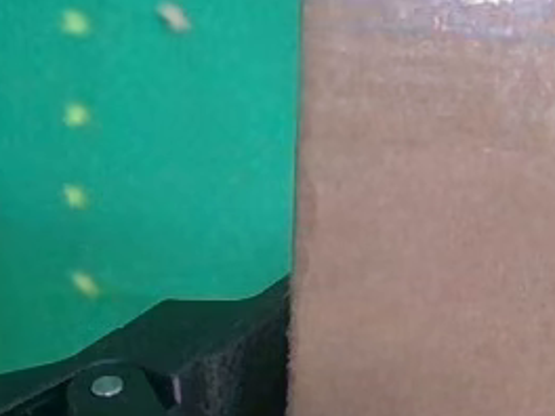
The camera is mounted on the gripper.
Q: How far is it from the point at x=436, y=391 over to the point at x=171, y=183 in cm?
A: 45.8 cm
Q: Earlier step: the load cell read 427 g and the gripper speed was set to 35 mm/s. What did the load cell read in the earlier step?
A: 427 g
Q: Roughly how far is the point at x=236, y=181 from the cardboard box near x=482, y=133 in the actual scene in cm?
A: 46.6 cm
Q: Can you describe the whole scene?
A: A plain brown surface that looks like cardboard fills the right side, with a shiny strip near its top. To the left is a green surface with a column of blurry yellow marks. A black mechanical part with a round silvery fastener reaches in from the lower left.
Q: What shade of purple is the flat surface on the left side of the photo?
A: It's green, not purple.
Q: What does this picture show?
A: A close view of a brown, cardboard-like surface beside a green surface with pale yellow marks, with a dark gripper part at the bottom.
Q: Is it the case that the point at x=171, y=183 is closer to the camera than the cardboard box near x=482, y=133? Write 1 for yes and 0 for no.
A: 0
